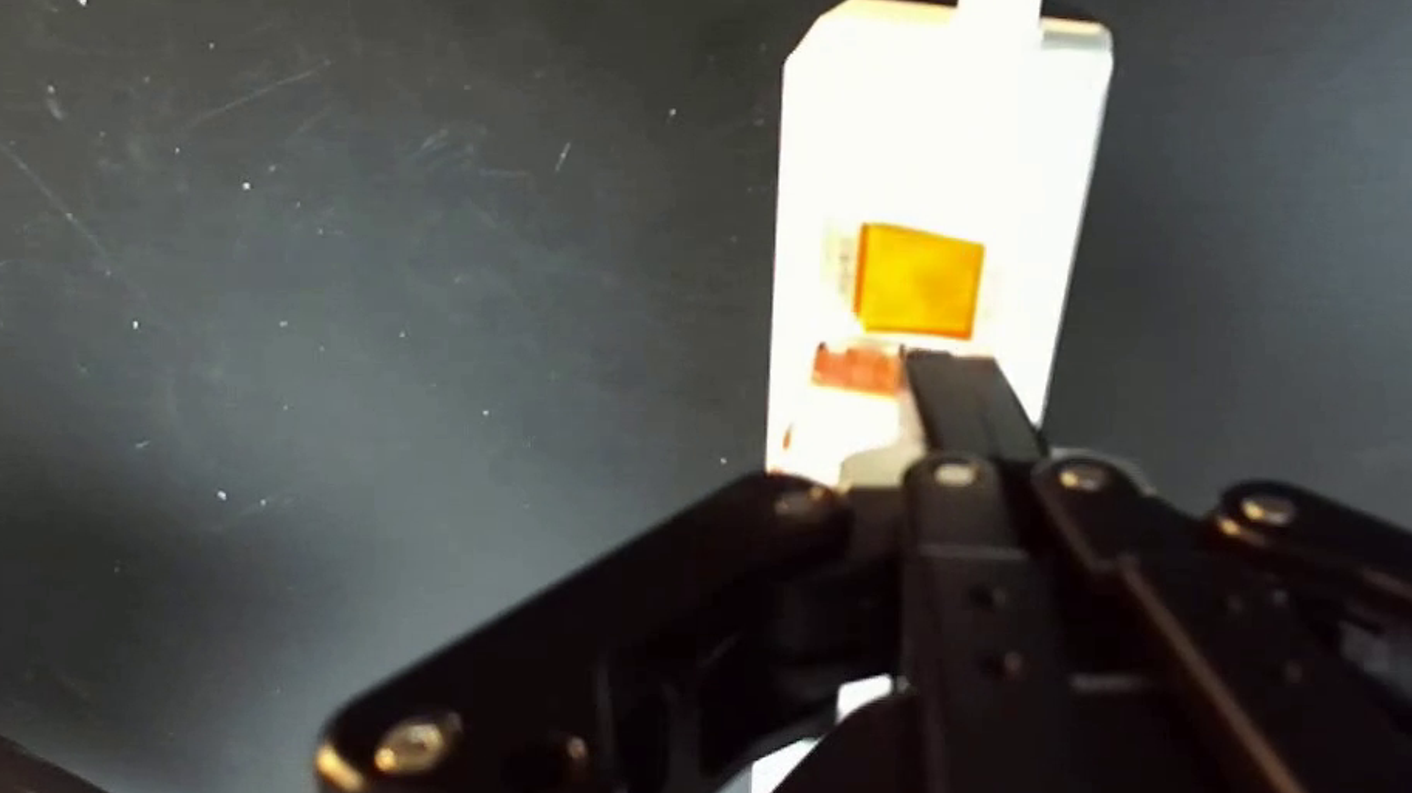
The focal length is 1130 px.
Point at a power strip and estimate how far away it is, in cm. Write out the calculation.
Location: (936, 136)
Endpoints: (781, 103), (1101, 120)
Apparent size = √((1101 - 781)² + (120 - 103)²) = 320 px
Actual size ≈ 5.4 cm
Distance from the camera = focal length × actual size / apparent size = 1130 × 5.4 / 320 = 19.1 cm
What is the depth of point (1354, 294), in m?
0.211
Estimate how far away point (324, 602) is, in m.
0.364
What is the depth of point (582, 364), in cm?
28.2
